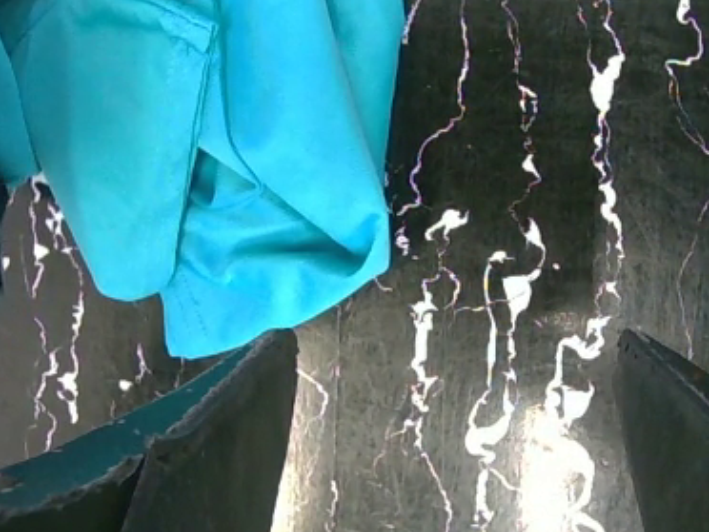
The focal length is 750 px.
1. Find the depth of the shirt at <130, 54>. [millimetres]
326 mm.
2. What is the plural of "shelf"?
Shelves
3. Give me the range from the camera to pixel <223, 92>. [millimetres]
328 mm.
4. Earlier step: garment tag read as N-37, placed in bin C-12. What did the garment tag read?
N-37
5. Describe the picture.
A crumpled turquoise cloth lies on a shiny dark surface with wavy light reflections, with dark gripper fingers at the lower edges.
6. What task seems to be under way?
A gripper seems to be handling a piece of fabric on a table, perhaps to fold or straighten it.
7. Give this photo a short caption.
Turquoise fabric on a glossy dark surface
